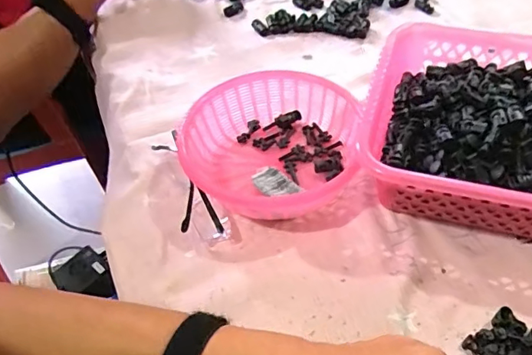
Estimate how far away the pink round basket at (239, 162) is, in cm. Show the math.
Endpoints: (176, 145), (359, 145)
Actual span ≈ 17.3 cm
Apparent span = 359 - 176 = 183 px
Focal length ≈ 470 px
Distance from the camera = focal length × actual span / apparent span = 470 × 17.3 / 183 = 44.4 cm
